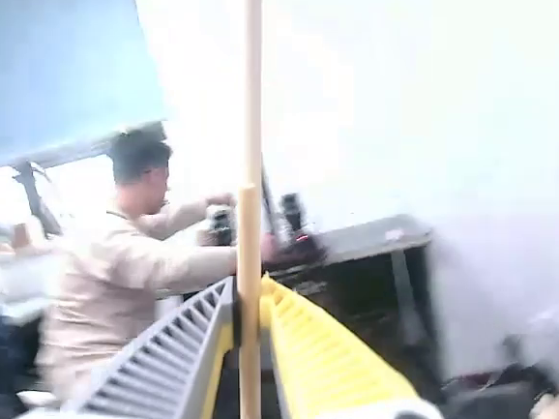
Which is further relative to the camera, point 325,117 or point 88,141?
point 88,141

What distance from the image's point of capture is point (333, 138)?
1.58m

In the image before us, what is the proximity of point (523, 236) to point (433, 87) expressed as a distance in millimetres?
502

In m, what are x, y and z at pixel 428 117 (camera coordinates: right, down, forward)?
(0.461, -0.284, 1.377)

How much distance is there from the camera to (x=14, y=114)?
235.6 cm

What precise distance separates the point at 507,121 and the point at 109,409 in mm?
1323

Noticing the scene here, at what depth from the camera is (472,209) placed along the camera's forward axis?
1.34 meters

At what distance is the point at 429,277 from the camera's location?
57.87 inches

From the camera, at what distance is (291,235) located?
3.245ft

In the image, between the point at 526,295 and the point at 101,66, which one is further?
the point at 101,66

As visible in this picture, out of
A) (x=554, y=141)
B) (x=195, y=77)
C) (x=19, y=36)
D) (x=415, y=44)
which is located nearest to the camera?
(x=554, y=141)

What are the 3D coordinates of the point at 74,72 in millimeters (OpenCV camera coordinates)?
(-1088, -730, 2317)

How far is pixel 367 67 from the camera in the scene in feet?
4.82

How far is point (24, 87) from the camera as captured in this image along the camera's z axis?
7.660ft

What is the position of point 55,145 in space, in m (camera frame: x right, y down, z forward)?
(-1.217, -0.347, 2.365)

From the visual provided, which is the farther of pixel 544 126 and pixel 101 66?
pixel 101 66

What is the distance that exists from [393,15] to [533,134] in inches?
22.00

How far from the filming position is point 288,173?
1686mm

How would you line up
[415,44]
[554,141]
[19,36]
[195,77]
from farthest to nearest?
[19,36] → [195,77] → [415,44] → [554,141]

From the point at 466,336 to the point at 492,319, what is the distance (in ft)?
0.34

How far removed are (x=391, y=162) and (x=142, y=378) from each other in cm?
146.8

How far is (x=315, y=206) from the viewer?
65.07 inches

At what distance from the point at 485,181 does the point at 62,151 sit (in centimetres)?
208.7
